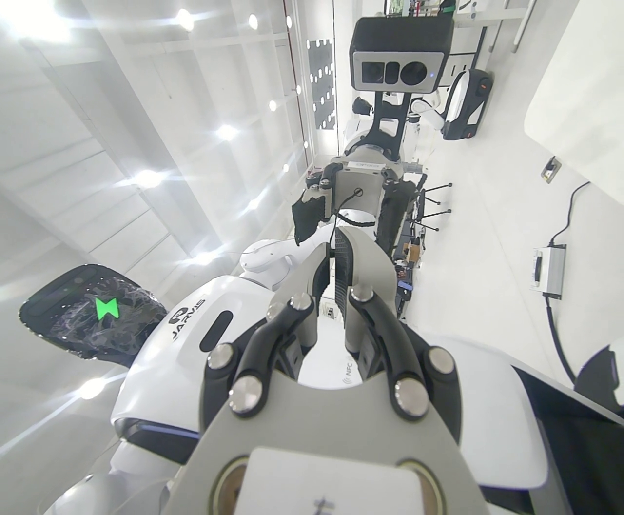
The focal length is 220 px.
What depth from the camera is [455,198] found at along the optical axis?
2974 mm

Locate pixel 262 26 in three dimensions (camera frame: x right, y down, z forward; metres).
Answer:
(-1.751, -5.468, 5.526)

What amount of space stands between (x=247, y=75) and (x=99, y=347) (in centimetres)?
667.3

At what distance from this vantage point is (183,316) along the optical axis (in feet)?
1.221

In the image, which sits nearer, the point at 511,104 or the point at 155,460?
the point at 155,460

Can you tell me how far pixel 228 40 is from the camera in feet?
15.581

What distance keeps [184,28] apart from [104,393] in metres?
6.234

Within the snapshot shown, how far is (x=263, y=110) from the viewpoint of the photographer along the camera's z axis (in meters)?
5.898

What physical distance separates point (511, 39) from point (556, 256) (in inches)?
85.07

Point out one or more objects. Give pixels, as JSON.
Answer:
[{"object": "thin black zip tie", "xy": [349, 200]}]

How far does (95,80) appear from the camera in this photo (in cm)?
316.2

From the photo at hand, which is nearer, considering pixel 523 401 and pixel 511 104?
pixel 523 401

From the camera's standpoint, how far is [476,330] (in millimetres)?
1957

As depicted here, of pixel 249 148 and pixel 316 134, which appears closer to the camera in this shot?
pixel 249 148

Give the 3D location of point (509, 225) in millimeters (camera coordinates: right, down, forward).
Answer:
(1389, -125, 1688)

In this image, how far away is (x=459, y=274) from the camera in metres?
2.481

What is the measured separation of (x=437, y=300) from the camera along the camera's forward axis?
124.24 inches

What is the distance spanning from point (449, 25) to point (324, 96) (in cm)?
853.8
